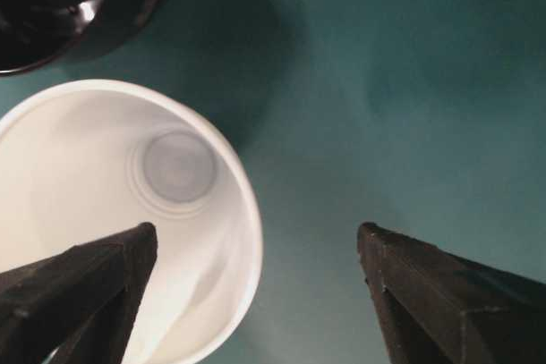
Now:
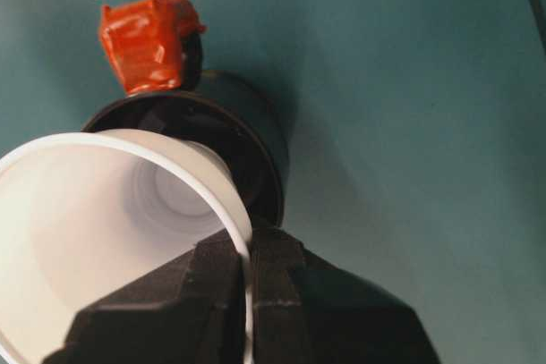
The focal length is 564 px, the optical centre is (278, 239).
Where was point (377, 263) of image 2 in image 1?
[307, 93]
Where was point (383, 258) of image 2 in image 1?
[314, 86]
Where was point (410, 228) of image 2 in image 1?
[344, 40]
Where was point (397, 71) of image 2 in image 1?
out of view
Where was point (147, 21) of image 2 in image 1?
out of view
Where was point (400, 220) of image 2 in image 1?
[330, 29]
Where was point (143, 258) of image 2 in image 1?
out of view
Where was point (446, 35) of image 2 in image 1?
out of view
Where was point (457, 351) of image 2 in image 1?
[424, 217]
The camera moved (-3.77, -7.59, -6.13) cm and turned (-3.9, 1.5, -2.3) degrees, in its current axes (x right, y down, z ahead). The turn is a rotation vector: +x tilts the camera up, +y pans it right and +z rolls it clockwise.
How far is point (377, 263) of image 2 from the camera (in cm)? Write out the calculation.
Same point in image 1: (307, 93)
Lens distortion: small
Without the rotation = (307, 93) rotated by (3.9, -1.5, 2.3) degrees = (299, 52)
Shift in y = 52 - 263 = -211 px
Pixels from centre = 52 - 239 = -187 px
Depth = (focal length * move down - pixels from centre * move ahead) / shift = (564 * (-7.59) - (-187) * (-6.13)) / (-211) = (-4280.76 - 1146.31) / (-211) = -5427.07 / (-211) = 25.7 cm
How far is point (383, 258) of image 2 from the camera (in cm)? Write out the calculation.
Same point in image 1: (314, 86)
Lens distortion: small
Without the rotation = (314, 86) rotated by (3.9, -1.5, 2.3) degrees = (307, 46)
Shift in y = 46 - 258 = -212 px
Pixels from centre = 46 - 239 = -193 px
Depth = (focal length * move down - pixels from centre * move ahead) / shift = (564 * (-7.59) - (-193) * (-6.13)) / (-212) = (-4280.76 - 1183.09) / (-212) = -5463.85 / (-212) = 25.8 cm
